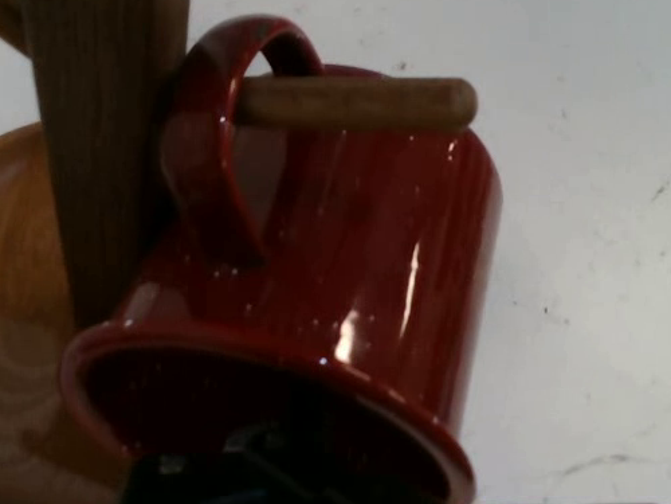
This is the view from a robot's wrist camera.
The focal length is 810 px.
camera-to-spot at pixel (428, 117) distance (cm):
14.1
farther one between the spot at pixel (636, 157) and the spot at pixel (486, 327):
spot at pixel (636, 157)
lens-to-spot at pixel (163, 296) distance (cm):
16.7
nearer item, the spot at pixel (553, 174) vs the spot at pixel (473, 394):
spot at pixel (473, 394)
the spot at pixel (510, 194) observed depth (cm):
35.1
